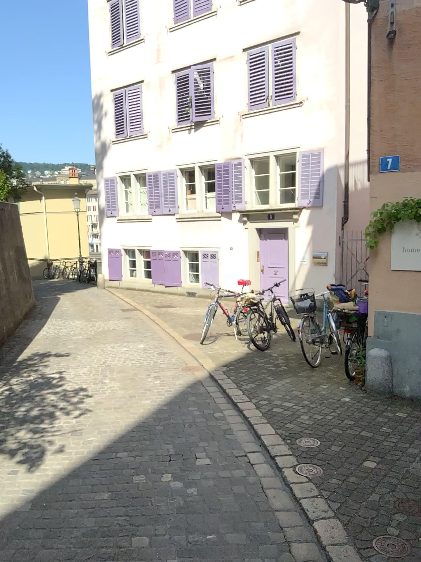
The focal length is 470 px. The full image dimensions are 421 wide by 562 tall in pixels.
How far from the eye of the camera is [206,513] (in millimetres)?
2818

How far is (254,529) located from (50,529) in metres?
1.15

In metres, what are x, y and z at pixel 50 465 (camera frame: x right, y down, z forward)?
(-1.17, 1.36, 3.42)

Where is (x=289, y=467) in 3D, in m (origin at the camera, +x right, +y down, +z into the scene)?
(0.56, 1.35, 3.36)

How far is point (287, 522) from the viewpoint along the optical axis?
2723 millimetres

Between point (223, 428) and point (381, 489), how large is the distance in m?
1.52

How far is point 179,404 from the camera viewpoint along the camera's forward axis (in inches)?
189

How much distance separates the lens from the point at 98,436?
397 centimetres

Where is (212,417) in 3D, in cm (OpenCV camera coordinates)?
(1, 130, 443)

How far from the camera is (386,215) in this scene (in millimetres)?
4770

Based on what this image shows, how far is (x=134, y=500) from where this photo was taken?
2.96 metres

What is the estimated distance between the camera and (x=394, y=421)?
4.20m

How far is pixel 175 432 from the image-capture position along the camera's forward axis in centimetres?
407

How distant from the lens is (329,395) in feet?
16.3
